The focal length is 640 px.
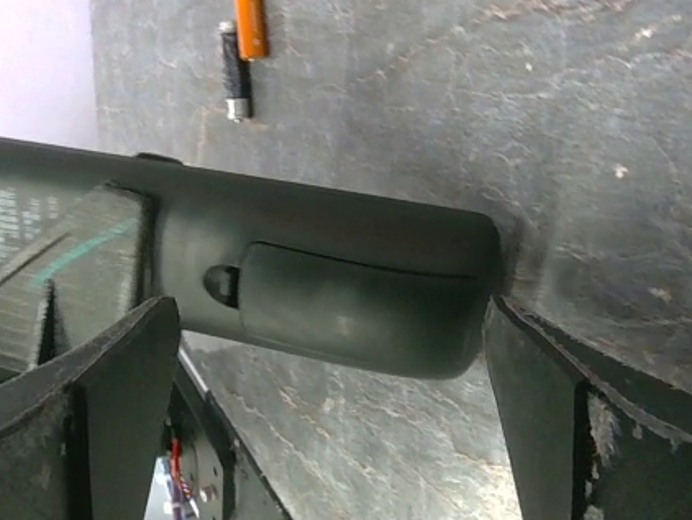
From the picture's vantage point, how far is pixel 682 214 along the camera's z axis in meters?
0.122

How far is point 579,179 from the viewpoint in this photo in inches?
5.55

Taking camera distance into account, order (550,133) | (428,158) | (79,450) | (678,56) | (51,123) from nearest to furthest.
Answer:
(79,450)
(678,56)
(550,133)
(428,158)
(51,123)

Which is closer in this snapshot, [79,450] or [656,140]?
[79,450]

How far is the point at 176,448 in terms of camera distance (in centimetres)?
42.6

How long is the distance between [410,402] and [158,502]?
1.452 feet

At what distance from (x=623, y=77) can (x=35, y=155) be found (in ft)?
0.474

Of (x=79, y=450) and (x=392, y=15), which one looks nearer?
(x=79, y=450)

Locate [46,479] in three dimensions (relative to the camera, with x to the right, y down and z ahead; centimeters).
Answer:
(-3.9, 2.8, 8.3)

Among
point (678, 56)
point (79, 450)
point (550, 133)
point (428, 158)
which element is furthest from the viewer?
point (428, 158)

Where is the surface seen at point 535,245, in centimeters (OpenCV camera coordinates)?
(4.6, -0.4, 15.5)

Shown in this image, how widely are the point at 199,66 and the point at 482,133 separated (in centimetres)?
21.1

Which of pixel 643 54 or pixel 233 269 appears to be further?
pixel 233 269

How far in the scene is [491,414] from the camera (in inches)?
7.05

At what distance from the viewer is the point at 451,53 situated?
169 millimetres

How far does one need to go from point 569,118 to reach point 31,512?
0.124 meters

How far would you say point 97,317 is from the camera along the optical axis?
0.560 feet

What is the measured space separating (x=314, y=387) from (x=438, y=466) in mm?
80

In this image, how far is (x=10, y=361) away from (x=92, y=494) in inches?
3.87

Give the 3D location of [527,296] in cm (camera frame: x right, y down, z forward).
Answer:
(4.5, 0.9, 16.0)

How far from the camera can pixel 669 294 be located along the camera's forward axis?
12.7 centimetres

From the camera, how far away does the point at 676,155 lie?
0.398 feet

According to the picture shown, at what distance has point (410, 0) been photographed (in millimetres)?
179
